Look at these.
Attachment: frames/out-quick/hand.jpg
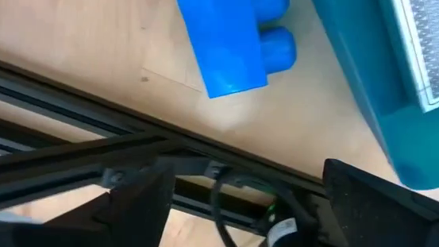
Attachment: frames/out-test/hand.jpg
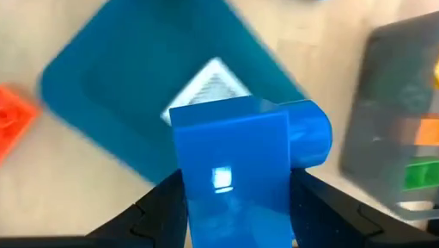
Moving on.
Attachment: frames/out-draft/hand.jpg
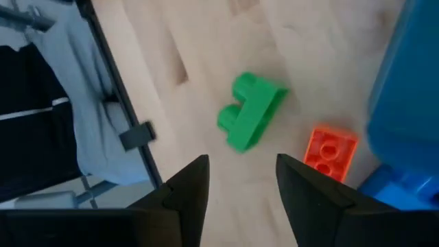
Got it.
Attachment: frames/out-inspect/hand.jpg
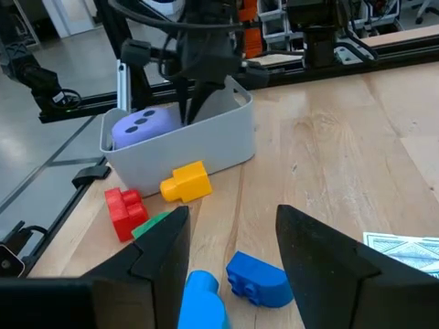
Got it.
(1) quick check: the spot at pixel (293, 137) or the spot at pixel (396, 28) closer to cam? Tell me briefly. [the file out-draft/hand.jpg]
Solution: The spot at pixel (396, 28) sits closer.
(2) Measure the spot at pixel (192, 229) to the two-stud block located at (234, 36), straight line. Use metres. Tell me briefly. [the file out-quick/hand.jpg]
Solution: Estimated: 0.217 metres.
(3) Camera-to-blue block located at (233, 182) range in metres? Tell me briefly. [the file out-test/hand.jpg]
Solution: Roughly 0.093 metres.
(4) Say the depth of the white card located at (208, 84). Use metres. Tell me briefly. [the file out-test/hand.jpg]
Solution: Close to 0.222 metres.
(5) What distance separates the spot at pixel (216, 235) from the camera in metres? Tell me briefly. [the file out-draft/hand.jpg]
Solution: It's about 0.261 metres away.
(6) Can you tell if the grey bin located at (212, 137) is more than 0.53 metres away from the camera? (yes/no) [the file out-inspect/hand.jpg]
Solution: no
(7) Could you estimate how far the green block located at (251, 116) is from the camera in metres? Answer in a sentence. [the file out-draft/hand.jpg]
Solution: The camera is 0.177 metres from the green block located at (251, 116).
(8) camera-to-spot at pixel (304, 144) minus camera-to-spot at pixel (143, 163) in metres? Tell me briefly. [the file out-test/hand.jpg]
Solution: Estimated -0.127 metres.
